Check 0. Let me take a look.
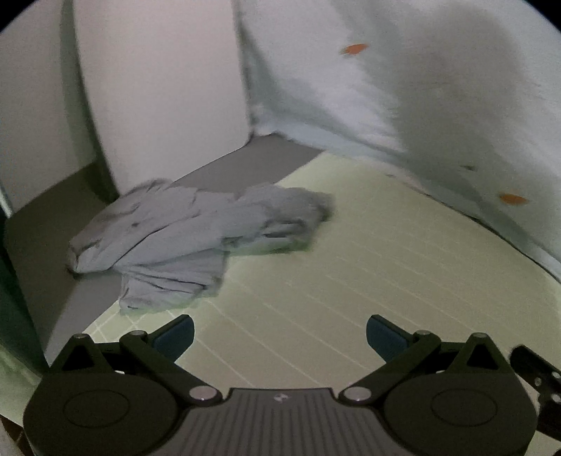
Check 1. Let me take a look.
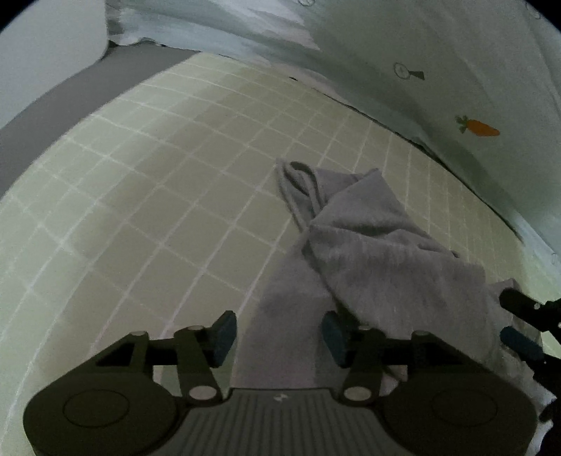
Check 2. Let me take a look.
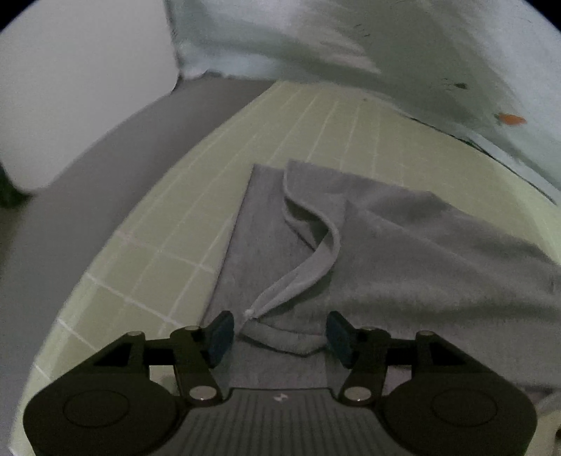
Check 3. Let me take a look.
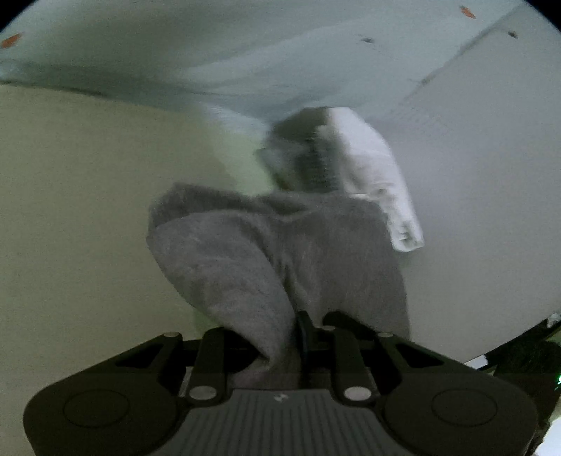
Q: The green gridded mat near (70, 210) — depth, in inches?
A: Looks like 9.0 in.
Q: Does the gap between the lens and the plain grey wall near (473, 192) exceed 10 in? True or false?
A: True
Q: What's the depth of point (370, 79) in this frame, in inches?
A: That's 23.5 in.
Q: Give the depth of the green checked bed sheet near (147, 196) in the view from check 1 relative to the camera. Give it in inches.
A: It's 8.0 in away.
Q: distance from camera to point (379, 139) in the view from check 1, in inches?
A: 13.8 in.
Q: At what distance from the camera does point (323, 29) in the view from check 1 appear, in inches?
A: It's about 11.6 in away.
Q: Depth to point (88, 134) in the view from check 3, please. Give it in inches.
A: Point (88, 134) in the view from check 3 sits about 11.7 in away.
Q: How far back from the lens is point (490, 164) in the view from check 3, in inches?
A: Somewhere near 18.2 in.
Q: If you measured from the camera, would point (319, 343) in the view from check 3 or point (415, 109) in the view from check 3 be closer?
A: Closer: point (319, 343) in the view from check 3
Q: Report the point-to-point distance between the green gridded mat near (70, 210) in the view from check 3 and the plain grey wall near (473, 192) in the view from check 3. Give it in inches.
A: Roughly 30.1 in in a straight line.
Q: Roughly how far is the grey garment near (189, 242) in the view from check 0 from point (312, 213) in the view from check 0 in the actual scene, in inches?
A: 7.5 in
